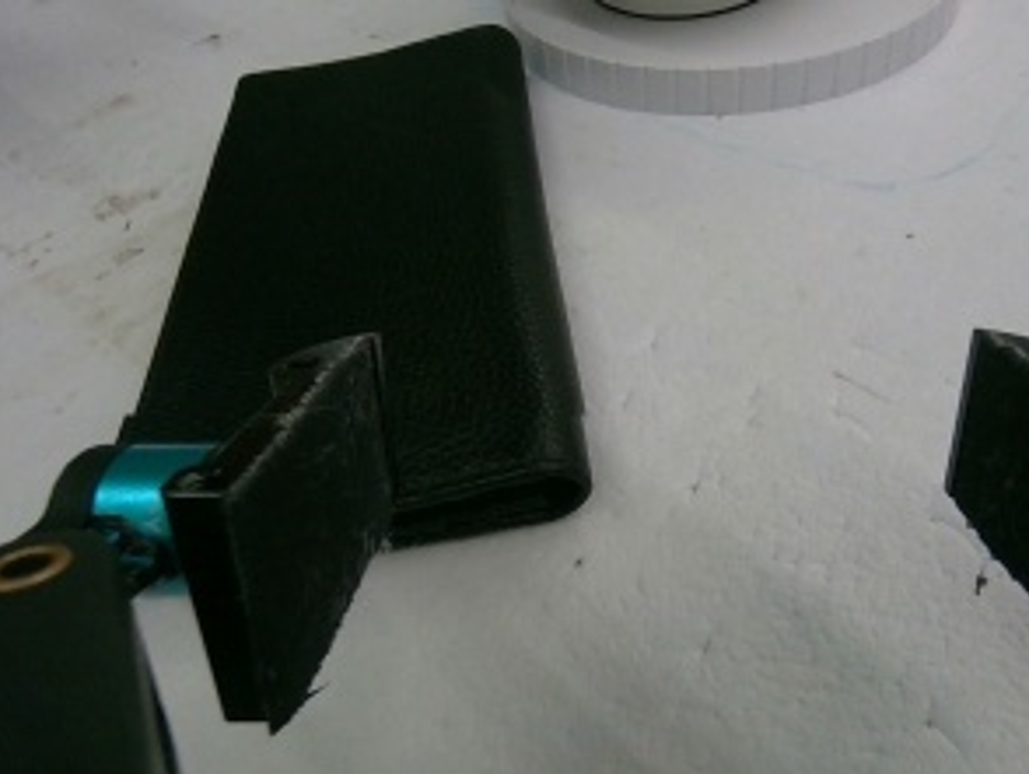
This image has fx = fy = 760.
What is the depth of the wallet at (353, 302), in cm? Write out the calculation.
Physical size ≈ 9.0 cm
Edge pixels: (162, 337), (555, 267)
Size in pixels = √((555 - 162)² + (337 - 267)²) = 399 px
Depth = focal length × physical size / size in pixels = 760 × 9.0 / 399 = 17.1 cm
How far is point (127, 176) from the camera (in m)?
0.256
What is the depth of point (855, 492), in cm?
14.9
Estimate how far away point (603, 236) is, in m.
0.208
